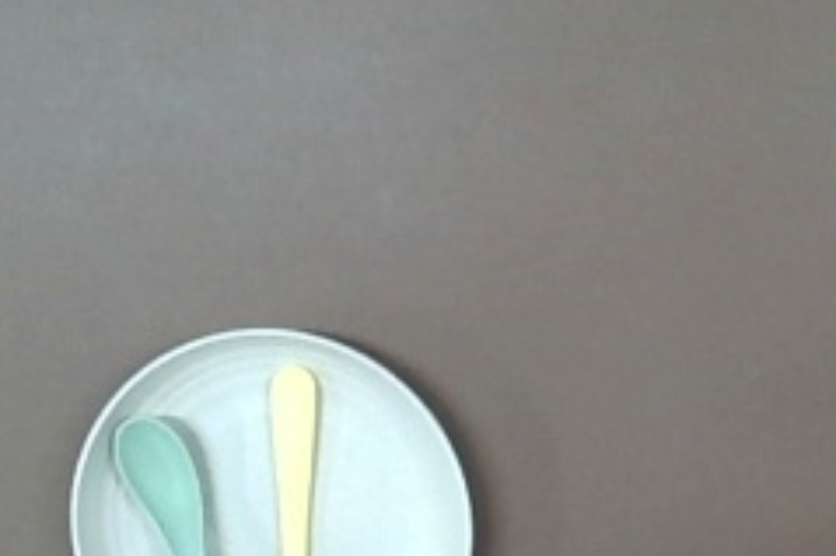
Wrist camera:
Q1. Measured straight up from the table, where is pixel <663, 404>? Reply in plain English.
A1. Its height is 0.0 inches.

